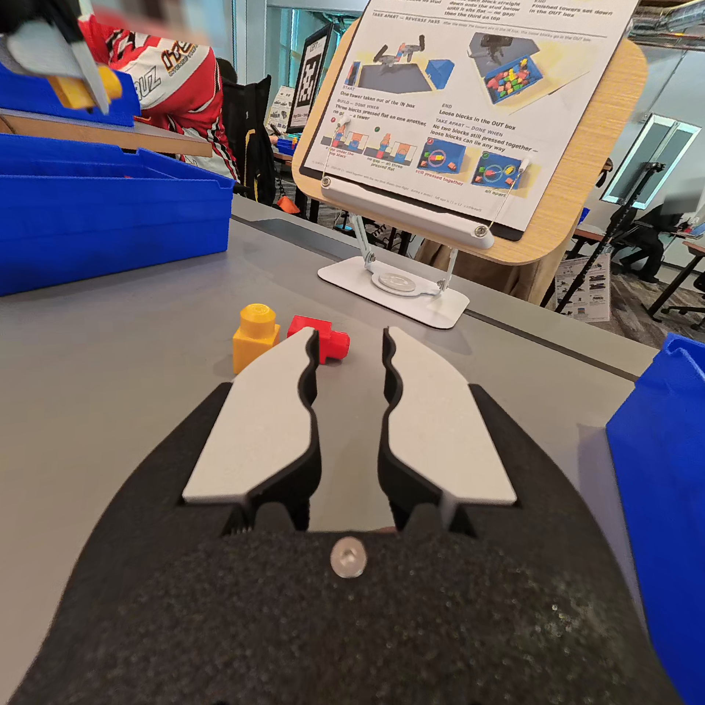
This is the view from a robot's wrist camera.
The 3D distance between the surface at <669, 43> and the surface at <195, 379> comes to 702 centimeters.
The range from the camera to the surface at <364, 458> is 21 centimeters.
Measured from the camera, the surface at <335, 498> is 18 centimeters away.
